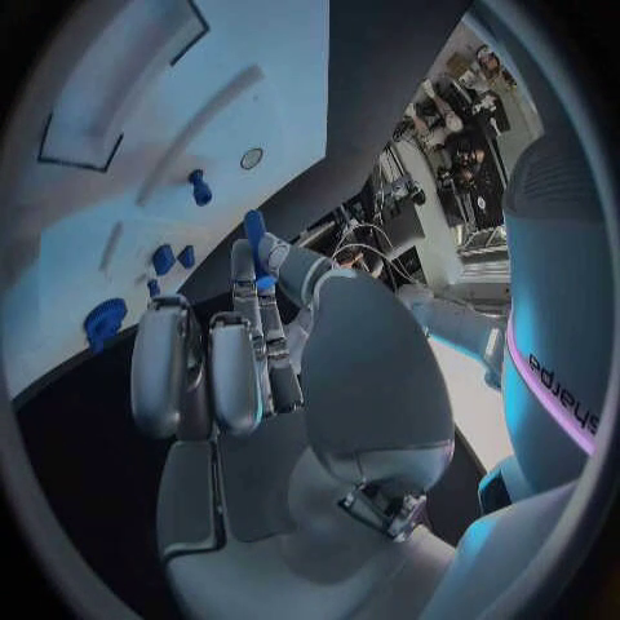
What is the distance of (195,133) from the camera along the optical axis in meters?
0.072

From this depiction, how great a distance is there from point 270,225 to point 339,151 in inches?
6.88

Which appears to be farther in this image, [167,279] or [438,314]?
[438,314]

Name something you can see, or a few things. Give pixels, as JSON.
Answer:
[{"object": "small blue peg", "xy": [257, 249]}, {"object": "board", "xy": [116, 144]}]

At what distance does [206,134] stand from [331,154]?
197 mm

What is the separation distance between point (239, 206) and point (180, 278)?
0.140 meters

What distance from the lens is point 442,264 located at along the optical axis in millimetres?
2571

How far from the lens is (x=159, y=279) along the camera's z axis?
17.4 cm

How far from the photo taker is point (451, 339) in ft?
1.088

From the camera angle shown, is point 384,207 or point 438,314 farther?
point 384,207

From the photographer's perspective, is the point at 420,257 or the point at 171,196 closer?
the point at 171,196

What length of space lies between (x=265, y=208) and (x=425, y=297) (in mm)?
411

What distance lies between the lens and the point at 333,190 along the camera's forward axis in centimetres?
37.8

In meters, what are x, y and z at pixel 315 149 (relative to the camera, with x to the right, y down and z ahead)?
(0.012, -0.159, 0.180)

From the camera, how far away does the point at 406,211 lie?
4.074ft

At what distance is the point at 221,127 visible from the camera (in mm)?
81

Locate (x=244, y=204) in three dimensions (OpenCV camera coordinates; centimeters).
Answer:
(-7.8, -10.6, 19.7)

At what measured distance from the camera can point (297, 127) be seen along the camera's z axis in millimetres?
128
